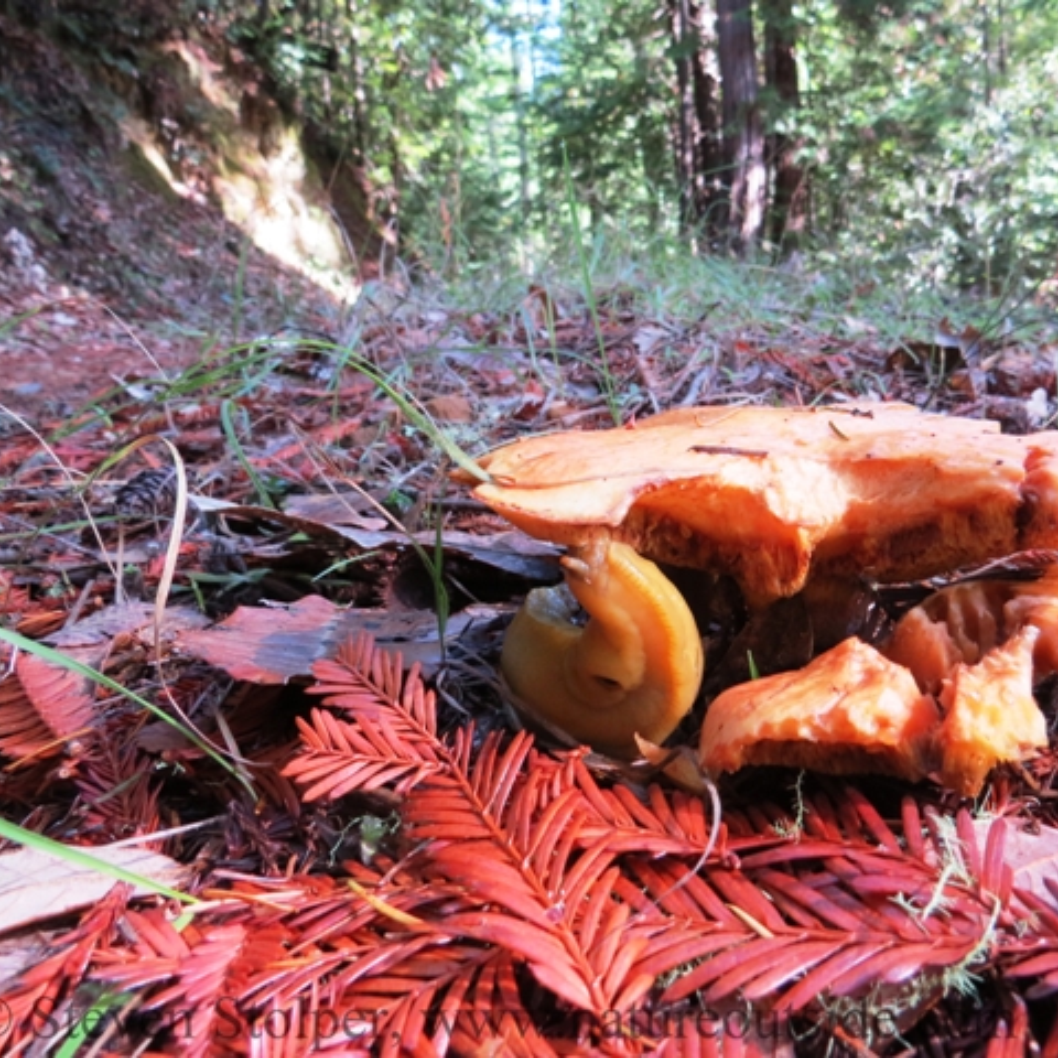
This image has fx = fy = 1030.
Where along the depth axis is the yellow slug body, counting from the camera?
A: 9.5 cm B: 19.7 cm C: 85.2 cm D: 41.0 cm
B
Where along the depth axis is the orange mushroom at 781,530, counting from the camera?
A: 57.7 cm B: 33.9 cm C: 19.9 cm
C
Where along the depth axis is point 970,862, counting from the camera?
A: 16.0 cm B: 70.6 cm C: 33.6 cm
A
Where along the depth axis is point 463,796, counting from the camera?
A: 5.2 cm B: 9.5 cm C: 17.6 cm D: 2.8 cm
C
